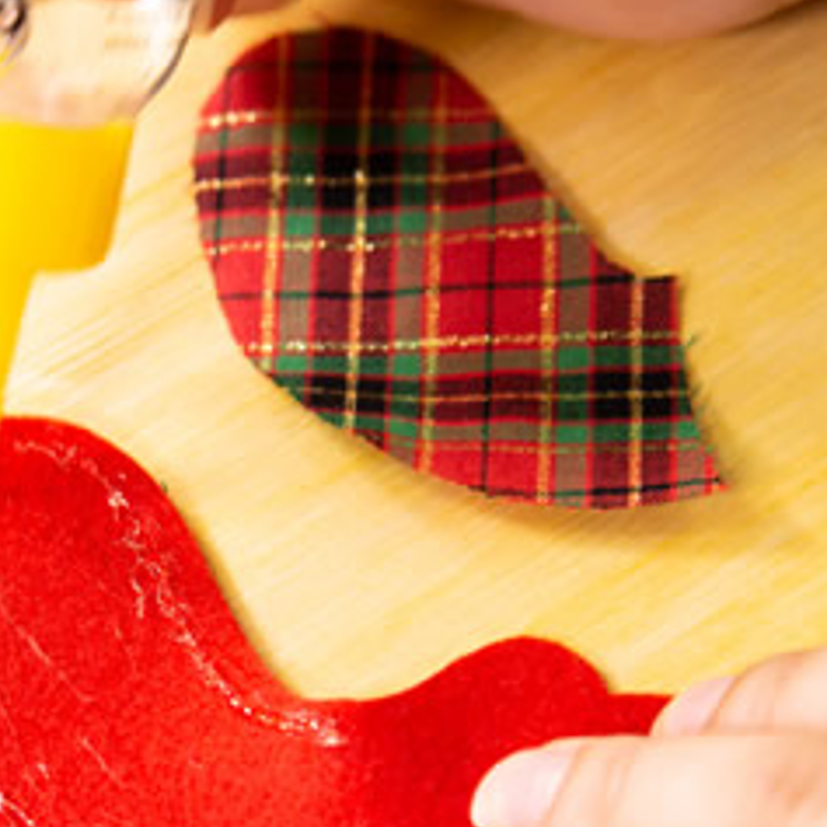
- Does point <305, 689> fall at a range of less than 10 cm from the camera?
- no
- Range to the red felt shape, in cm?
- 26.5 cm
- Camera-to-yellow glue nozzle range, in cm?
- 25.0 cm
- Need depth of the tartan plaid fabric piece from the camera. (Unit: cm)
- 28.9 cm
